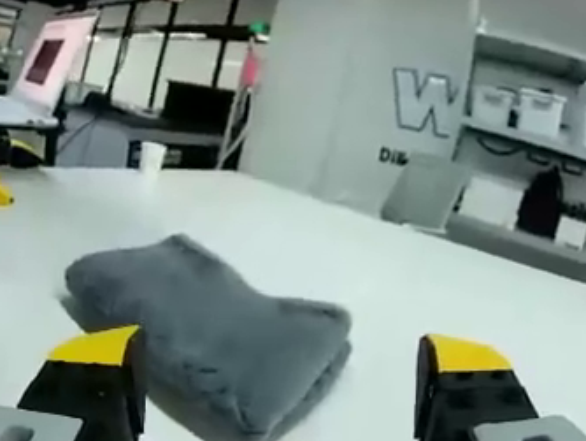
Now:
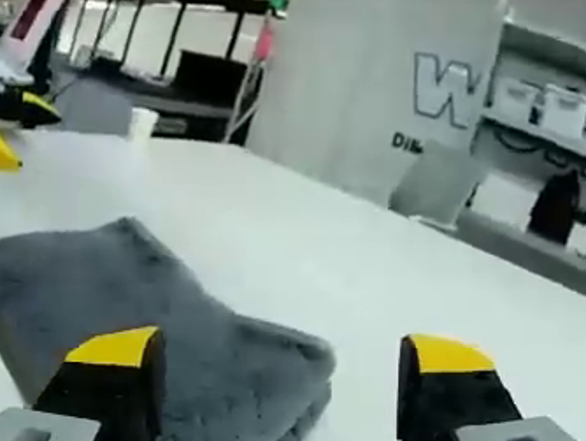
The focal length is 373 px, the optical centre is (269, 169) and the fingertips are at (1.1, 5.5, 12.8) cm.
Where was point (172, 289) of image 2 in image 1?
[221, 284]
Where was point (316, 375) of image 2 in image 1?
[339, 329]
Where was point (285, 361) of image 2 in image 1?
[313, 322]
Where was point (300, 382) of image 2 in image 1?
[327, 336]
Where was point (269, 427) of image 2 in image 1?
[307, 372]
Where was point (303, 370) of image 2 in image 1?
[329, 326]
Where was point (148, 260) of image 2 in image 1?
[200, 265]
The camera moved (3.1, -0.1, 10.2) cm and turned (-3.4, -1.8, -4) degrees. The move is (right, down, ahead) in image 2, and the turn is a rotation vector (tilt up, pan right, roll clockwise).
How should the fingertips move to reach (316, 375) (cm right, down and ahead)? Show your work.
Same point in image 1: (339, 329)
Lens distortion: too large to triangulate
Estimated depth ≈ 21.1 cm
Right of the camera ≈ 3.0 cm
Down from the camera ≈ 13.2 cm
From the fingertips = (right, down, depth) - fingertips = (3.0, 13.2, 21.1) - (1.1, 5.5, 12.8) = (1.9, 7.7, 8.3) cm
Would closing now pinch that exact spot? no
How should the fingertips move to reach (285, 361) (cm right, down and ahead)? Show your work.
Same point in image 1: (313, 322)
Lens distortion: too large to triangulate
Estimated depth ≈ 21.9 cm
Right of the camera ≈ 1.0 cm
Down from the camera ≈ 12.4 cm
From the fingertips = (right, down, depth) - fingertips = (1.0, 12.4, 21.9) - (1.1, 5.5, 12.8) = (-0.1, 6.9, 9.1) cm
Would closing now pinch that exact spot? no
